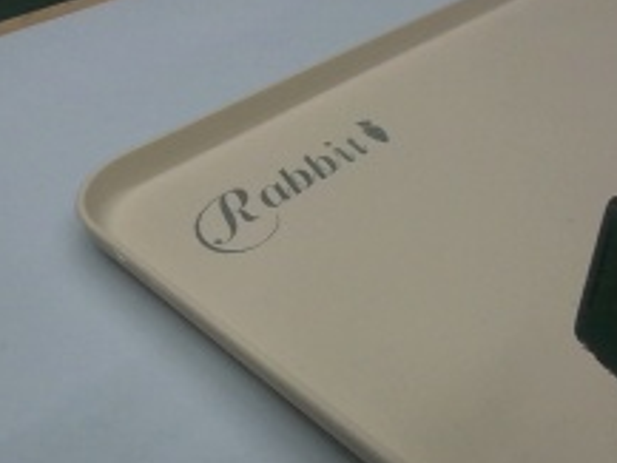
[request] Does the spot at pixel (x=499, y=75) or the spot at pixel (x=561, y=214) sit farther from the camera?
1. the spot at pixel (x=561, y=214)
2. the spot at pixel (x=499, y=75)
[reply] 2
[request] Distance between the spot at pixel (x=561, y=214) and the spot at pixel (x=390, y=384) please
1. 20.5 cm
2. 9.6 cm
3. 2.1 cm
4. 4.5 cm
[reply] 2
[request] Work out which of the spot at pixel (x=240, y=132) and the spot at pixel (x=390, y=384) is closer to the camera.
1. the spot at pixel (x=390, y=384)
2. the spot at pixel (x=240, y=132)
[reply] 1
